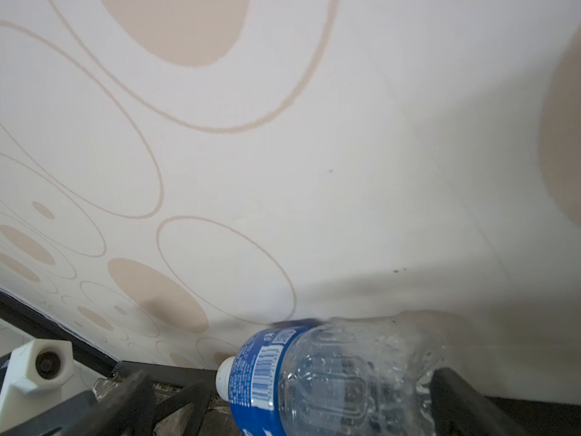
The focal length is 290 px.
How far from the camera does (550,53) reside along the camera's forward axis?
6.4cm

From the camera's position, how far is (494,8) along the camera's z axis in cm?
6.3

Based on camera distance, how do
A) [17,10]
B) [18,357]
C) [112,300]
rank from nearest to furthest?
[17,10]
[18,357]
[112,300]

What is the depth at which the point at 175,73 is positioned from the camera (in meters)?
0.103

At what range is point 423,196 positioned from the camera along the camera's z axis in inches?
3.94

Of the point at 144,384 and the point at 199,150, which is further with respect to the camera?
the point at 199,150

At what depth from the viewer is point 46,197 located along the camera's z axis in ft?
0.682

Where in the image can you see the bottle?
[336,393]

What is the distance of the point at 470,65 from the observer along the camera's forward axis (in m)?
0.071

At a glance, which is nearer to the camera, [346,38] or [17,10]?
[346,38]

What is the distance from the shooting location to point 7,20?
0.112m

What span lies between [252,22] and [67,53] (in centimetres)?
8.4

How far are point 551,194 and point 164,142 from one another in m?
0.143

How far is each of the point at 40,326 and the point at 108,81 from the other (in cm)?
60.5

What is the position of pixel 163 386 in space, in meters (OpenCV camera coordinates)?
(-0.166, 0.205, 0.372)

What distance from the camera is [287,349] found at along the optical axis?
16.0 centimetres

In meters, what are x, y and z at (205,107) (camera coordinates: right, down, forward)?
(-0.032, -0.039, 0.108)

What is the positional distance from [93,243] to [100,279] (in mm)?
74
